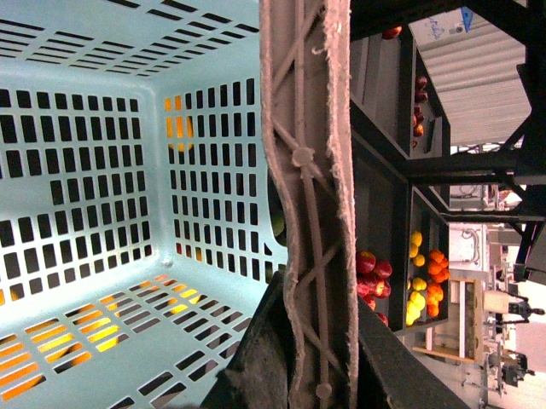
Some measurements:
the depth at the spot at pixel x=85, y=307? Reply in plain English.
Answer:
Roughly 30.2 centimeters.
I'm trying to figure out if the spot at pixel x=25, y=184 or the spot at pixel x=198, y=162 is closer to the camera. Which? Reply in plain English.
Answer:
The spot at pixel x=25, y=184 is closer.
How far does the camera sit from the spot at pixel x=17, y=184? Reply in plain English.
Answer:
Its depth is about 26.0 centimeters.
